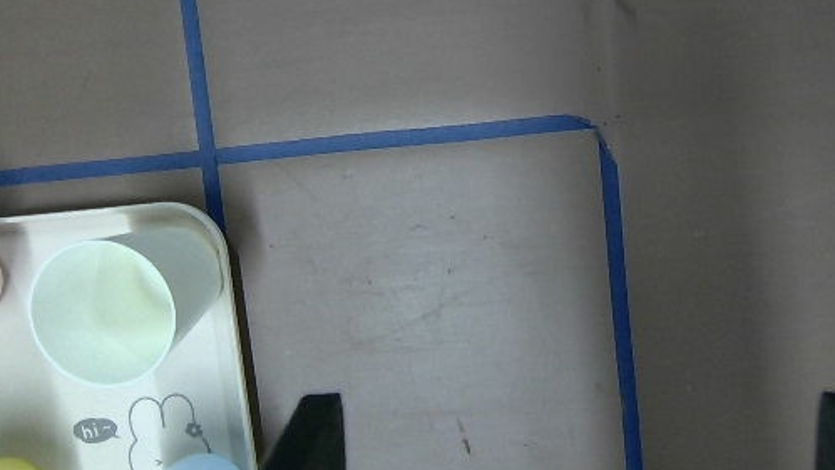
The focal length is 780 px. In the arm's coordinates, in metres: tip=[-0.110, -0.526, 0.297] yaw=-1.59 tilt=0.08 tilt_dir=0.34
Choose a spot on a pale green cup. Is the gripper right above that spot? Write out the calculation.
Pale green cup: pixel (104, 310)
Where the gripper would land: (567, 206)
Error right in the image ≈ -0.277 m
Error up in the image ≈ -0.055 m
Image right, in the arm's axes = (cos(yaw), sin(yaw)) = (cos(-1.59), sin(-1.59)) = (-0.019, -1.000)
Image up, in the arm's axes = (-sin(yaw), cos(yaw)) = (1.000, -0.019)
Move = error right · image right + error up · image up = -0.277 · (-0.019, -1.000) + (-0.055) · (1.000, -0.019) = (-0.050, 0.278) m
Target = tip + move = (-0.110, -0.526) + (-0.050, 0.278) = (-0.160, -0.248) m
Length of the move = √((-0.050)² + 0.278²) = 0.282 m
Lined up (within 0.02 m)? 0.282 ≥ 0.02, so no
